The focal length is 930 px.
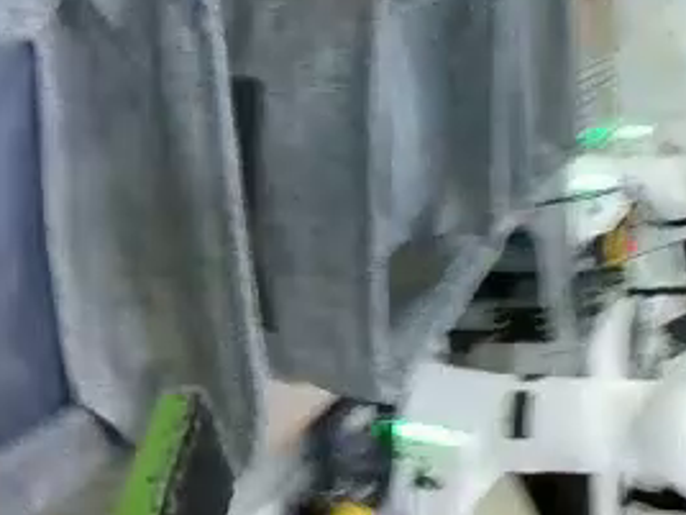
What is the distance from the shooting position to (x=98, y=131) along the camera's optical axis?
39.0 cm

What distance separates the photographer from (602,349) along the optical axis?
2240 millimetres

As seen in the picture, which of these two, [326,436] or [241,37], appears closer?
[241,37]

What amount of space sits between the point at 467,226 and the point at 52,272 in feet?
1.264

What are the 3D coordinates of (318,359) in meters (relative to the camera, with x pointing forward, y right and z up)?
(0.472, -0.013, -0.052)

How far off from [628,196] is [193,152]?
70.59 inches

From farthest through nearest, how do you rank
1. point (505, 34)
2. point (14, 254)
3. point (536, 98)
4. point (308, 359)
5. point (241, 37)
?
point (536, 98)
point (505, 34)
point (308, 359)
point (241, 37)
point (14, 254)

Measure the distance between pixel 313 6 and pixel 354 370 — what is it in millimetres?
179

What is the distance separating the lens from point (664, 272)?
106.62 inches

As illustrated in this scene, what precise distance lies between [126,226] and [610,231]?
6.520 ft

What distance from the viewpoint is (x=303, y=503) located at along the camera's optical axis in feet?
2.855

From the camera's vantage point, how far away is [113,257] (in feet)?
1.320

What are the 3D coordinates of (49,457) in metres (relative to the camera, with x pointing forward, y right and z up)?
(0.373, -0.123, -0.085)

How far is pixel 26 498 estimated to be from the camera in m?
0.359

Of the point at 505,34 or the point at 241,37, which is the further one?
the point at 505,34

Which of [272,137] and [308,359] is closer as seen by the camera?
[272,137]

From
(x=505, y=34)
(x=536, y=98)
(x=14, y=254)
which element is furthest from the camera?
(x=536, y=98)

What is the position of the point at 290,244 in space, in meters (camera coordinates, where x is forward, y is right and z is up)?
(0.443, -0.025, 0.006)

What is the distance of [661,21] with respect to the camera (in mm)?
3277

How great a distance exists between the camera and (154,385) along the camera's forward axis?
16.23 inches

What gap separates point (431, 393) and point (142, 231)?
69.4cm

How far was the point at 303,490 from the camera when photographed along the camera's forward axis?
0.875 m

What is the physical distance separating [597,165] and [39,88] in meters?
1.857
